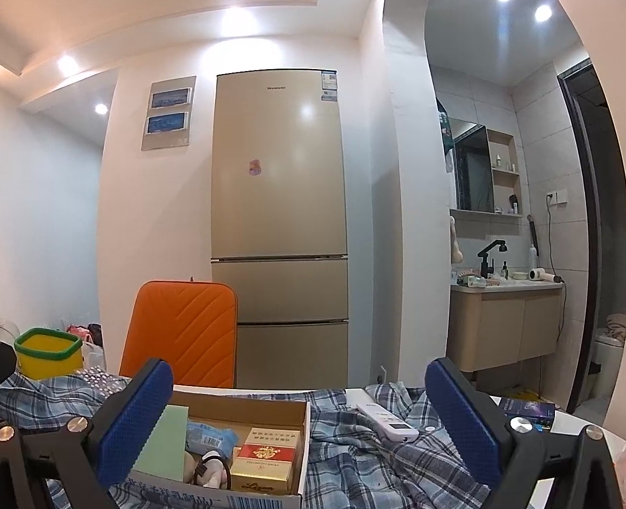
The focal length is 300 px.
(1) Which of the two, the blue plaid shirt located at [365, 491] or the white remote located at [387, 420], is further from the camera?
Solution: The white remote.
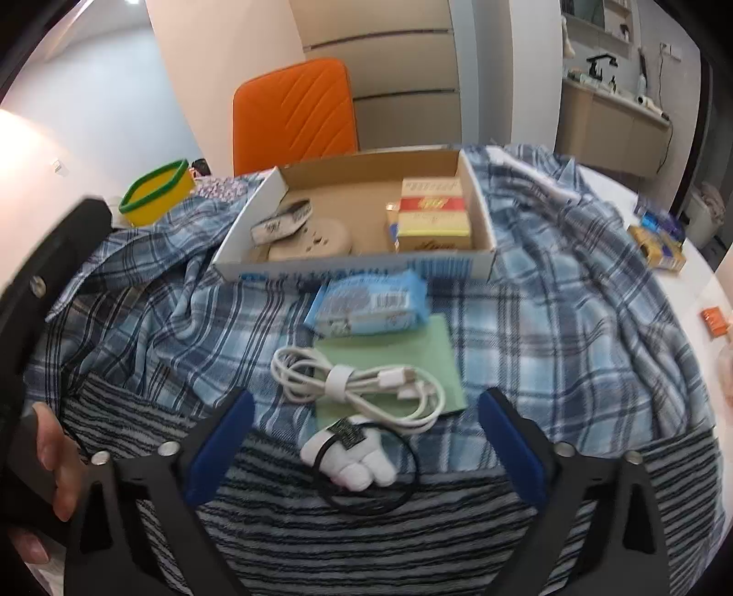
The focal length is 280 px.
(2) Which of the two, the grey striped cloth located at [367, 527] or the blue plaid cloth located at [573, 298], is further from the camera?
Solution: The blue plaid cloth.
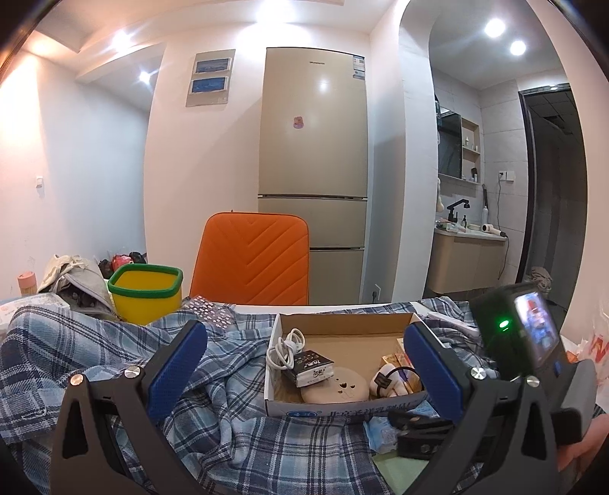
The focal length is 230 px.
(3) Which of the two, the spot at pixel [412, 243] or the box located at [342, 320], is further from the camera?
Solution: The spot at pixel [412, 243].
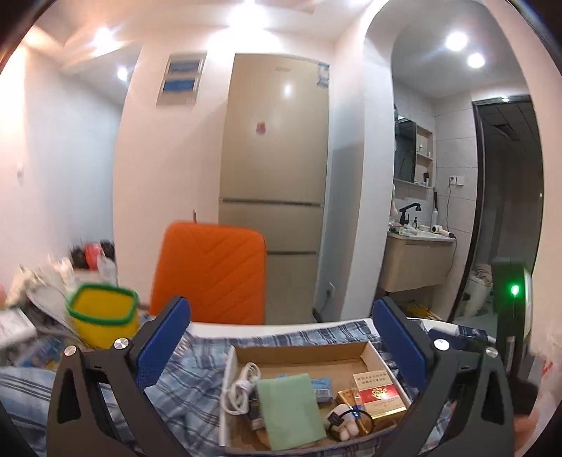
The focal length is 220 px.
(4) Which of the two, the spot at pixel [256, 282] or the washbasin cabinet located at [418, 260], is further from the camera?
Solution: The washbasin cabinet located at [418, 260].
